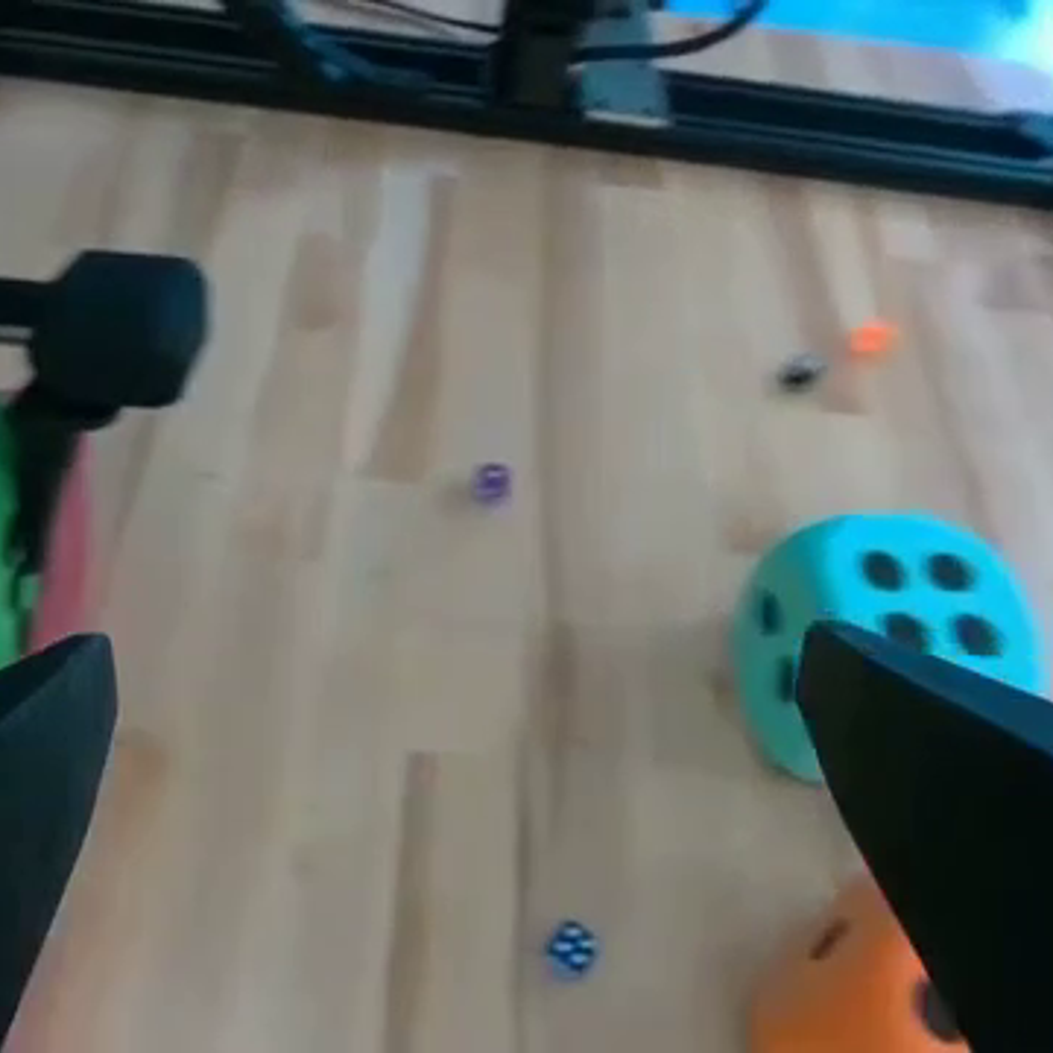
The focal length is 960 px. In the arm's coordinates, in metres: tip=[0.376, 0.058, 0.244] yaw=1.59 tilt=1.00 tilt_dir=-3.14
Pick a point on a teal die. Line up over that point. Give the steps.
Teal die: at (899, 574)
Where the gripper would land: (401, 1043)
Offset right in the image ≈ 0.175 m
Offset up in the image ≈ 0.139 m
Image right, in the arm's axes = (cos(yaw), sin(yaw)) = (cos(1.59), sin(1.59)) = (-0.019, 1.000)
Image up, in the arm's axes = (-sin(yaw), cos(yaw)) = (-1.000, -0.019)
Move = offset right × image right + offset up × image up = 0.175 × (-0.019, 1.000) + 0.139 × (-1.000, -0.019) = (-0.142, 0.172) m
New position = tip + move = (0.376, 0.058) + (-0.142, 0.172) = (0.234, 0.230) m
Length of the move = √((-0.142)² + 0.172²) = 0.223 m
Lined up before the move (within 0.02 m)? 0.223 ≥ 0.02, so no
